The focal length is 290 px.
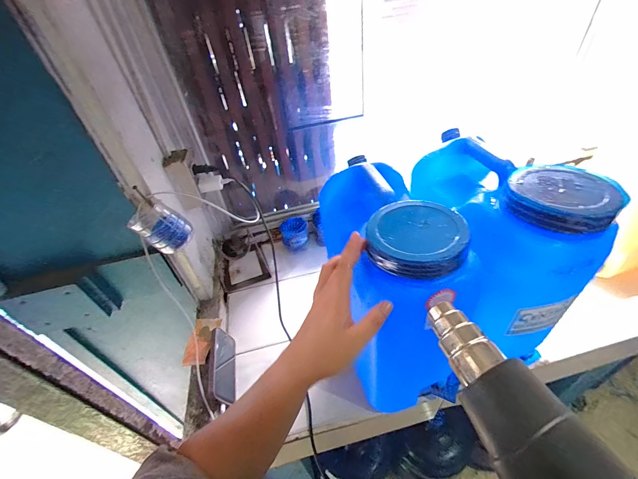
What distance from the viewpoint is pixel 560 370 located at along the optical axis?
2.164 ft

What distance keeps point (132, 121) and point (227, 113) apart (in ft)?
1.207

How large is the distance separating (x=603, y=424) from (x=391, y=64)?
5.230 ft

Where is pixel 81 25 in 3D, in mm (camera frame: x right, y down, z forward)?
(-364, -329, 445)

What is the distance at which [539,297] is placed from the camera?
1.344 feet

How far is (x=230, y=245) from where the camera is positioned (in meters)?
0.947

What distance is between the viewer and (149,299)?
727mm

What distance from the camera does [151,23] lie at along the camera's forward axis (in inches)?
23.54

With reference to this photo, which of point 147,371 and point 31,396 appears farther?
point 147,371

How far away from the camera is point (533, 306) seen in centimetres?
42.0

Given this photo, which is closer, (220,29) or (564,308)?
(564,308)

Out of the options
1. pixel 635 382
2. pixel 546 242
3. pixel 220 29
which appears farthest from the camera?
pixel 635 382

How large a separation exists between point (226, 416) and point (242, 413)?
29mm

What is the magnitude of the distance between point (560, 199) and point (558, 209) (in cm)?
1.8

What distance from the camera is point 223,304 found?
0.789 meters

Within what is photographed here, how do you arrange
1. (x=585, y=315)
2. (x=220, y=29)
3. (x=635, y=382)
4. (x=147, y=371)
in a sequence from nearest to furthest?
(x=585, y=315), (x=220, y=29), (x=147, y=371), (x=635, y=382)

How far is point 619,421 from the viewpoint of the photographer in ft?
3.876

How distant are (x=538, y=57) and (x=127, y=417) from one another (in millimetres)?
1113

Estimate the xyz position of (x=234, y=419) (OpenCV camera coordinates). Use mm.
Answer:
(-95, 203, 326)

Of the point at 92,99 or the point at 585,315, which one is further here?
the point at 585,315

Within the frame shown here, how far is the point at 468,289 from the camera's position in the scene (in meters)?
0.455

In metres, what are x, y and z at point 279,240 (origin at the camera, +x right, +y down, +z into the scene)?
(-0.136, 0.005, 0.991)

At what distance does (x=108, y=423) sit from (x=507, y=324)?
539 mm
